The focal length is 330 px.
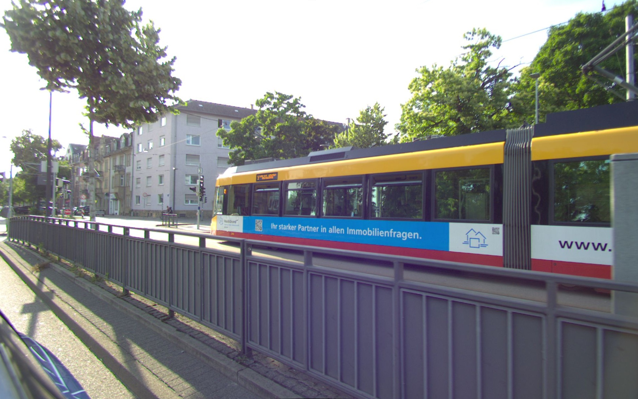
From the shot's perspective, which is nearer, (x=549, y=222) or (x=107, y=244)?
(x=107, y=244)

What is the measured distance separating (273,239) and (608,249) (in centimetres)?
894

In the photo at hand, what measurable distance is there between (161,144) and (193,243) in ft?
135

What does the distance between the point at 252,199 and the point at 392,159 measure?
5.94 meters

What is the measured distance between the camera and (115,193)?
60.4 meters

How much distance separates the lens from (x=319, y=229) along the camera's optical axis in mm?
10351

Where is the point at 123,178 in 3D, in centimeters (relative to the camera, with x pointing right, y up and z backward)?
(-3470, 351, -6031)

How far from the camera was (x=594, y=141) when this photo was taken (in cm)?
603

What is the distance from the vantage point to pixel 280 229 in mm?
11543

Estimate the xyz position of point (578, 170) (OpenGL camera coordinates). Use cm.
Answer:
(651, 67, -817)

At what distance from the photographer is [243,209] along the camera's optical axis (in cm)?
1349

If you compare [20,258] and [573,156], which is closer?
[573,156]

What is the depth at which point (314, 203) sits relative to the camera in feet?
41.6

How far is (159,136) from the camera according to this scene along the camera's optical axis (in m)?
50.5

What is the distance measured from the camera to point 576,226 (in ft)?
20.1

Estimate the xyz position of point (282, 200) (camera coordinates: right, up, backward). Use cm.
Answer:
(-110, -8, -1159)

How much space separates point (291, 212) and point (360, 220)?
328cm

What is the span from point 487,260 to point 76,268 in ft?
27.5

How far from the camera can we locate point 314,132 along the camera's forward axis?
3633 cm

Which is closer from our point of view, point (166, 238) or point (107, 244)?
point (107, 244)

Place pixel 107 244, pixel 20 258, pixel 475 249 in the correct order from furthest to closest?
1. pixel 20 258
2. pixel 475 249
3. pixel 107 244

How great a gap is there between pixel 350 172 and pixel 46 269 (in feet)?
25.0

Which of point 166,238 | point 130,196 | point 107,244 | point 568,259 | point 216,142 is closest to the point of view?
point 107,244
